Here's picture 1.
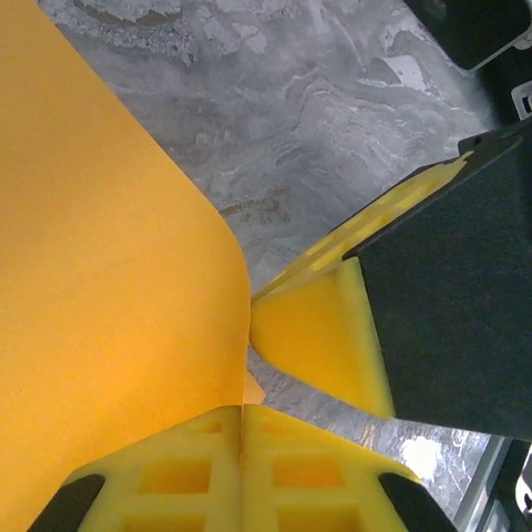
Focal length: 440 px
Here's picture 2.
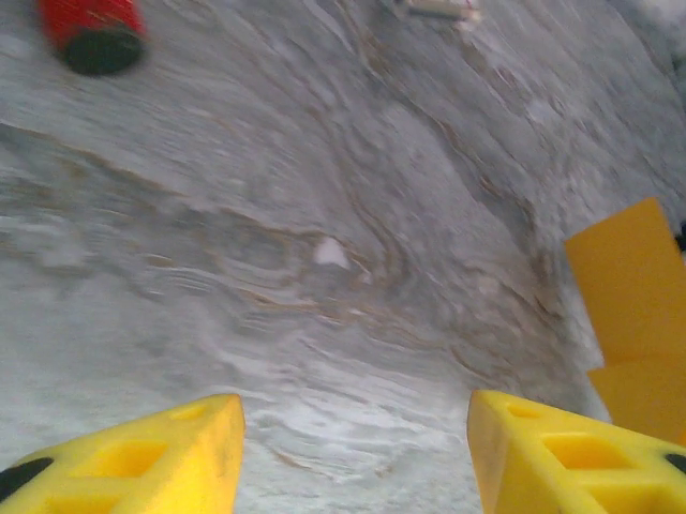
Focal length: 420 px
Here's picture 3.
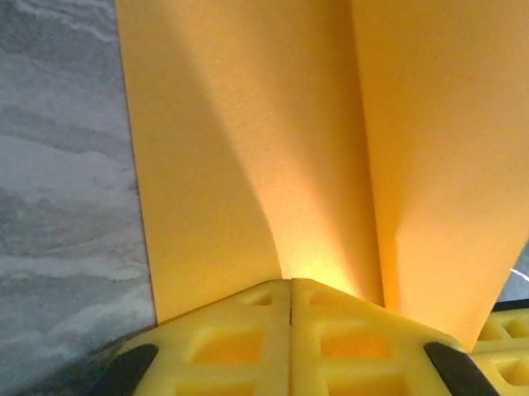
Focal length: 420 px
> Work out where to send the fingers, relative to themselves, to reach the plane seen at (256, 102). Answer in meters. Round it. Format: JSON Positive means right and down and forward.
{"right_m": -0.01, "down_m": -0.05, "forward_m": 0.00}
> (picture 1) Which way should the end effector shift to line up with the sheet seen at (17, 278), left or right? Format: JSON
{"answer": "left"}
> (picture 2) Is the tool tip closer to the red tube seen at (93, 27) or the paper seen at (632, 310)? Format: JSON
{"answer": "red tube"}
